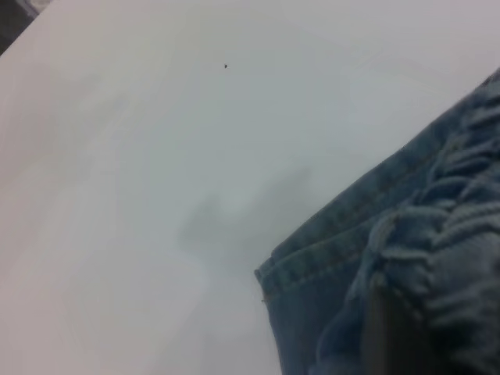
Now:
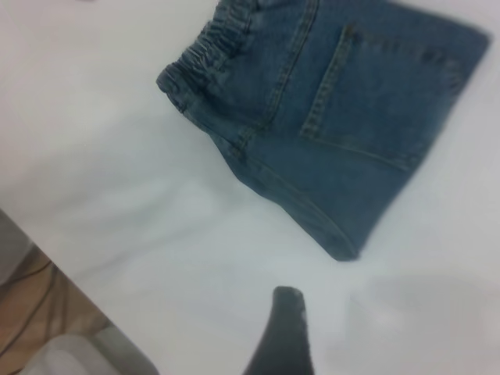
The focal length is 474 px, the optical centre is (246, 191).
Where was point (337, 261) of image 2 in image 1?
out of view
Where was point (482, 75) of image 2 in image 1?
out of view
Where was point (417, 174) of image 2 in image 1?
out of view
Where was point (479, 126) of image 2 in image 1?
out of view
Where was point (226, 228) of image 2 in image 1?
out of view
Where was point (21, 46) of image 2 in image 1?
[12, 288]
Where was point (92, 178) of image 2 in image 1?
out of view
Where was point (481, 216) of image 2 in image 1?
out of view
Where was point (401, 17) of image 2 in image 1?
out of view
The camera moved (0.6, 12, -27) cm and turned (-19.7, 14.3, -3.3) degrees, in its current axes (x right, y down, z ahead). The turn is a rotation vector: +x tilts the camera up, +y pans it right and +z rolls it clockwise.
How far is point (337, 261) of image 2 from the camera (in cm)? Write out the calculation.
Match in image 1: out of view, so can't triangulate
Depth: about 46.5 cm
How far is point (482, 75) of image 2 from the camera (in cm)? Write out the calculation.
Match in image 1: out of view, so can't triangulate
Depth: about 46.4 cm
